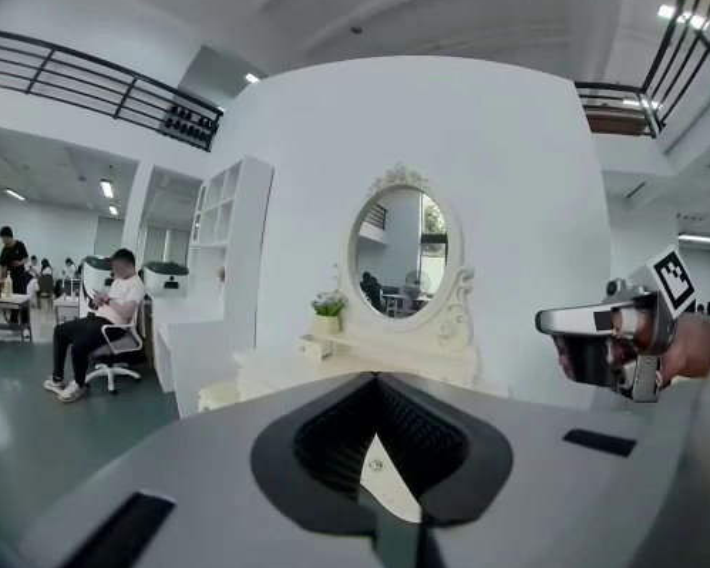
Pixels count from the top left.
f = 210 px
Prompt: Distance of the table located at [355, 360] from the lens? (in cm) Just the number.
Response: 88.1

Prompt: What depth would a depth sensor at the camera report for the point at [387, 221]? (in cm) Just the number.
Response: 94.0

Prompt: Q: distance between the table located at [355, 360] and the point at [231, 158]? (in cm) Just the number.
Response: 265.2

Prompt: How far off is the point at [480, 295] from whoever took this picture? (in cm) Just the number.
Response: 68.8

